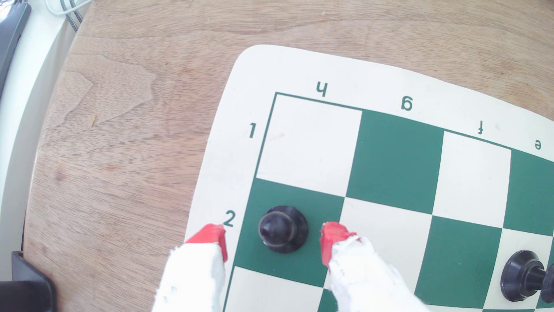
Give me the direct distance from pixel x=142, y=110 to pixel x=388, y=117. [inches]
4.5
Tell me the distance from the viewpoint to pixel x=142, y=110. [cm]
15.7
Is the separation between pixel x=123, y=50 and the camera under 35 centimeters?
Yes.
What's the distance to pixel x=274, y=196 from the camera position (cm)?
14.1
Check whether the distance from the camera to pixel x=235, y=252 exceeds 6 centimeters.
Yes.
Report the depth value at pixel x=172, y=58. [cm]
16.1
